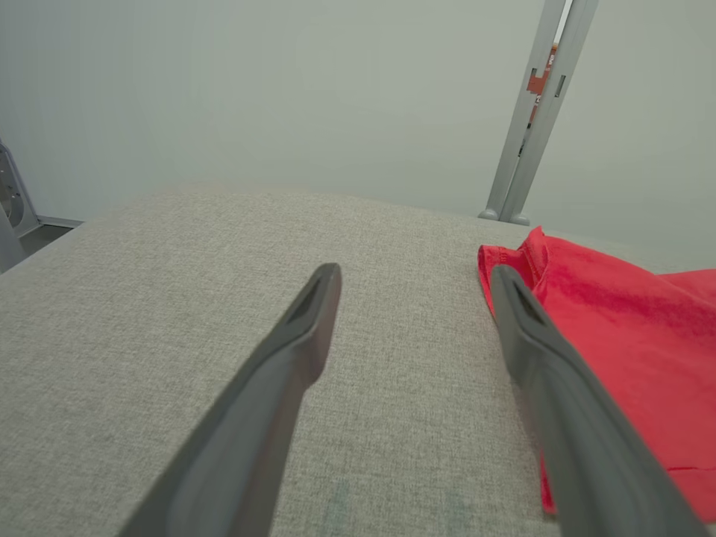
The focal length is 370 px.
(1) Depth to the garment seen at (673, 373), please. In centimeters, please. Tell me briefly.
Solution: Along the camera's viewing axis, the garment seen at (673, 373) is 20.0cm out.
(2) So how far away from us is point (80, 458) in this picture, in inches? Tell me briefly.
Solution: Measured from the camera, point (80, 458) is 6.7in away.
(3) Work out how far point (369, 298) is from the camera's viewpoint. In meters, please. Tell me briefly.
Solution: The depth of point (369, 298) is 0.259m.
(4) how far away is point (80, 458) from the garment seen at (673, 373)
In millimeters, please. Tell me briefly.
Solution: Measured point to point, the garment seen at (673, 373) and point (80, 458) are 317mm apart.
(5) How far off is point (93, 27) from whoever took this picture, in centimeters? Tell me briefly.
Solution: From where the picture was taken, point (93, 27) is about 62.5cm away.
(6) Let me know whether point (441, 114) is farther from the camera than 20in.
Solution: yep
